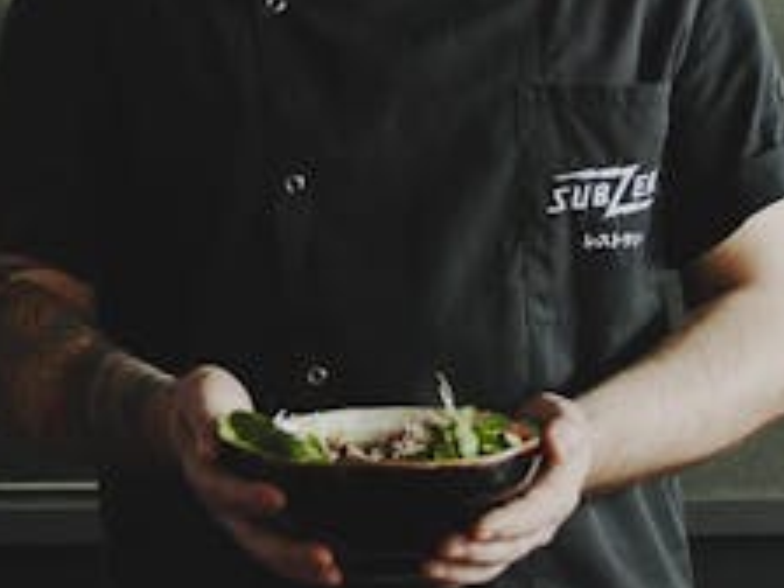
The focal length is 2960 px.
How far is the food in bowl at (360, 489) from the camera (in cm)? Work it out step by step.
Edge pixels: (224, 465), (540, 459)
True size ≈ 16.1 cm
Apparent size = √((540 - 224)² + (465 - 459)²) = 316 px
Distance = focal length · true size / apparent size = 2960 · 16.1 / 316 = 150.8 cm
